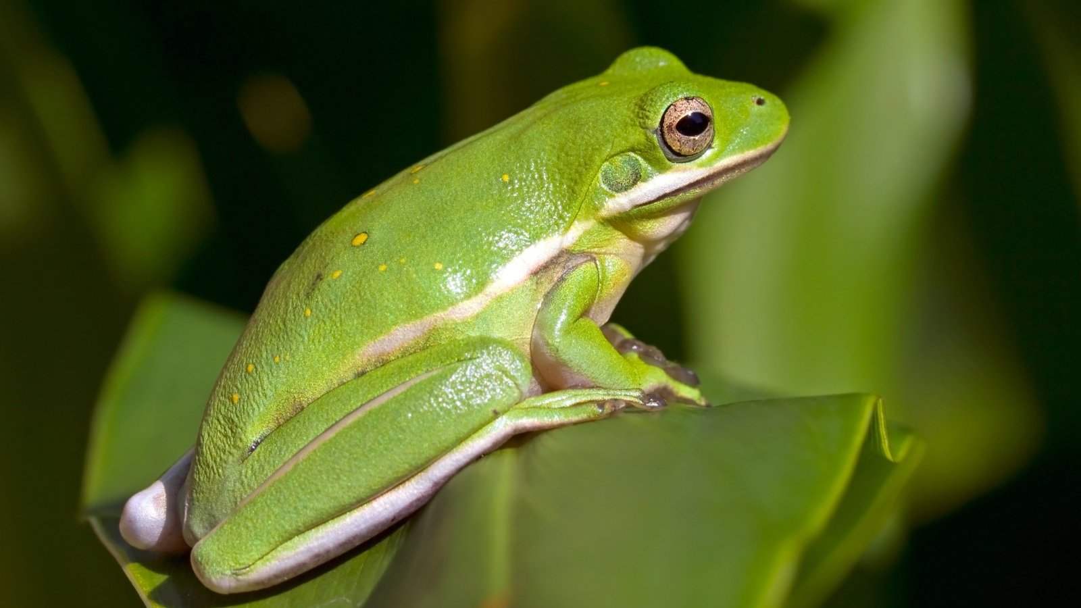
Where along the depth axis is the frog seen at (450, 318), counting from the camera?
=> ~9.4 centimeters
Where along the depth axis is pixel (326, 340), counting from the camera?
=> ~9.1 centimeters
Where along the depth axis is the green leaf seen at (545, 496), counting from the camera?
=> ~7.4 centimeters
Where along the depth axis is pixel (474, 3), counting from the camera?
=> ~11.8 centimeters
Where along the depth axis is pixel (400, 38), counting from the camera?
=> ~13.0 centimeters
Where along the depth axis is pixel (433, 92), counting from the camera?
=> ~13.1 centimeters
